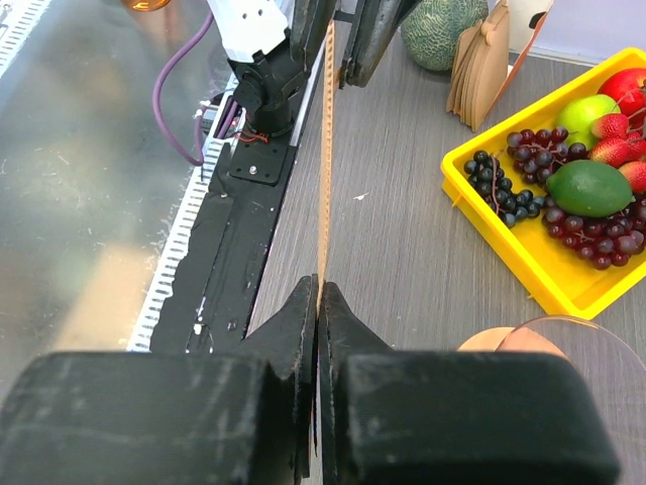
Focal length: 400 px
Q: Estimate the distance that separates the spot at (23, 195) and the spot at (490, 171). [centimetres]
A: ~60.8 cm
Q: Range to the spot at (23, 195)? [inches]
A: ~20.5 in
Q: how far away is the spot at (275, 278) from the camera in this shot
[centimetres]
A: ~49.1 cm
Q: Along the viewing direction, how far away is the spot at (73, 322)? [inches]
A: ~18.2 in
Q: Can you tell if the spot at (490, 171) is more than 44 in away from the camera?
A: no
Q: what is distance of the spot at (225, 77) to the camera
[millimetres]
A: ~603 mm
